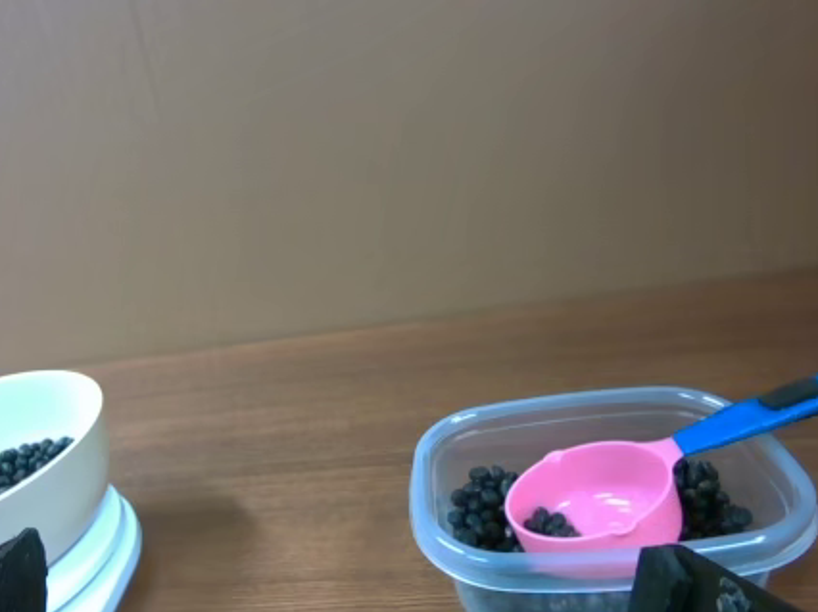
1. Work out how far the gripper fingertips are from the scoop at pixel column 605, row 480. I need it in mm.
229 mm
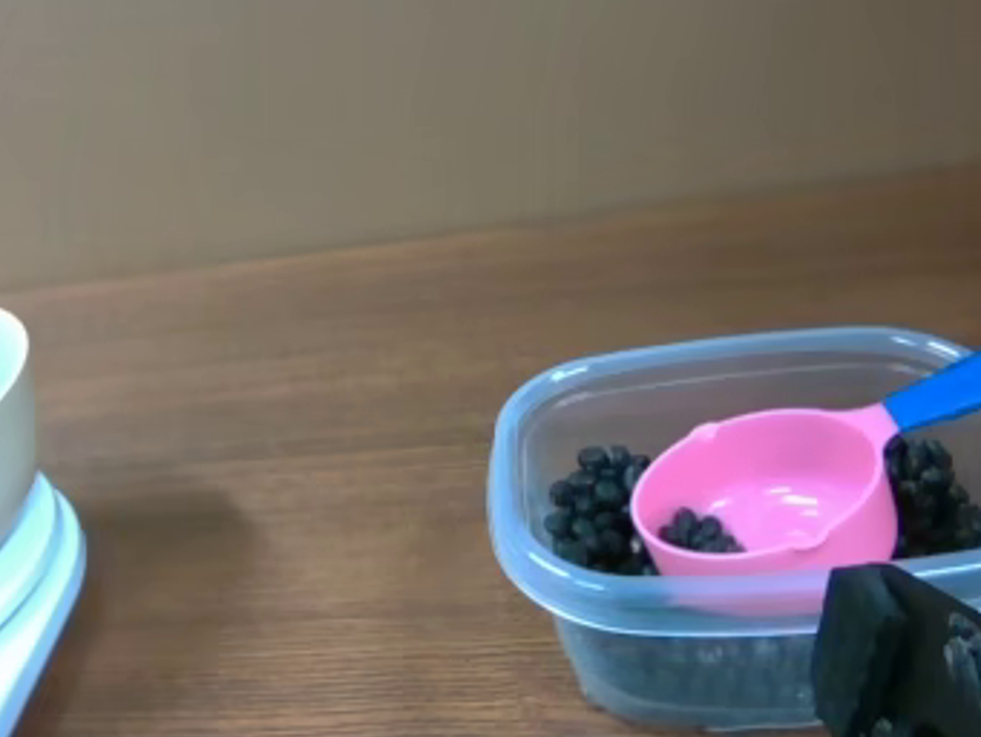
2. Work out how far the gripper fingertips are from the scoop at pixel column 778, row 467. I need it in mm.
229 mm
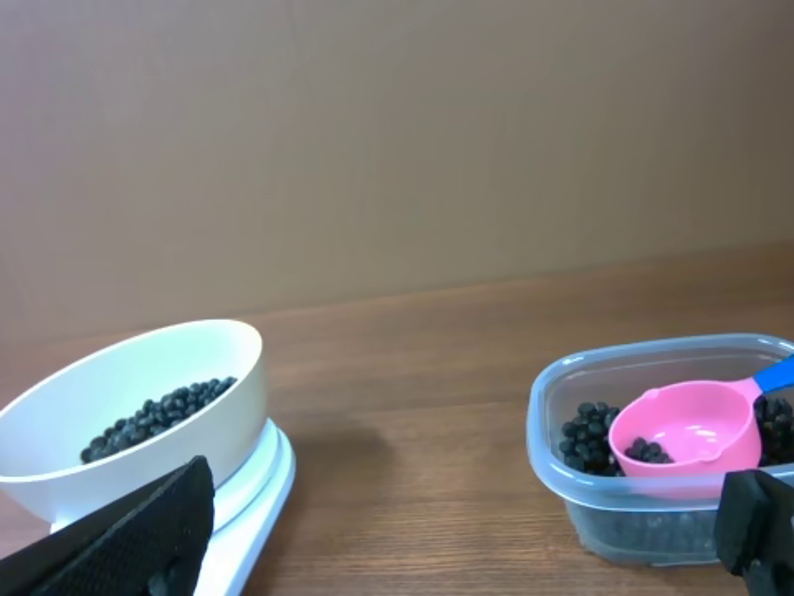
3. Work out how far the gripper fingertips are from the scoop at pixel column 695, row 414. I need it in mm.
228 mm
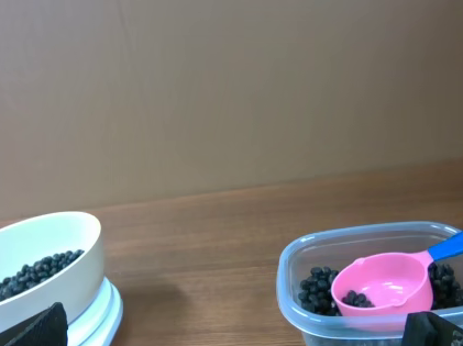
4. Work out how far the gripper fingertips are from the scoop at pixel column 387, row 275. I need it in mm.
229 mm
